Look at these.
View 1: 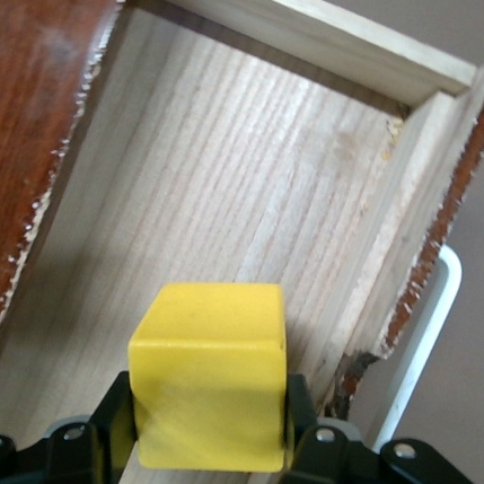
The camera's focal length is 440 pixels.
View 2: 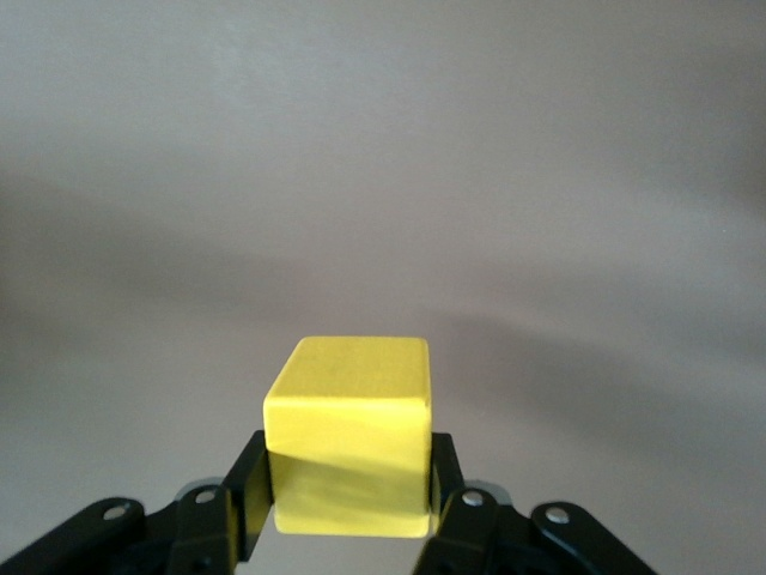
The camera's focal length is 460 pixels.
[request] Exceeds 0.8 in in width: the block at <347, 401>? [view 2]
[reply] Yes
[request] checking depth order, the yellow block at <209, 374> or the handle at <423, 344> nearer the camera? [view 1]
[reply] the yellow block
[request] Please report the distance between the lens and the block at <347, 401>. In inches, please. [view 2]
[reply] Around 5.2 in.
